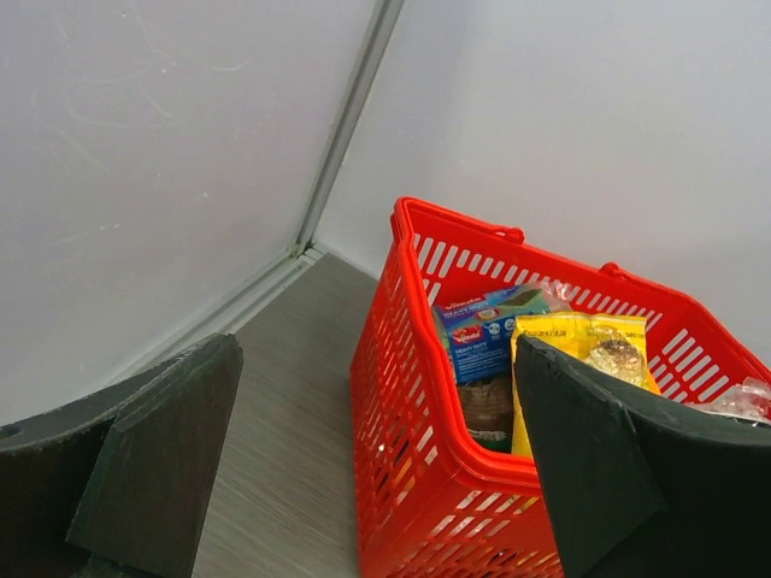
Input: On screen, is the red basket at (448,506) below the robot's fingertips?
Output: Yes.
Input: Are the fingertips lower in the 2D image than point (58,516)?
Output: No.
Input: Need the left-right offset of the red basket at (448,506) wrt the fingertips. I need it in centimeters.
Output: Right 4.3 centimetres.
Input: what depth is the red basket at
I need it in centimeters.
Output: About 30.0 centimetres.
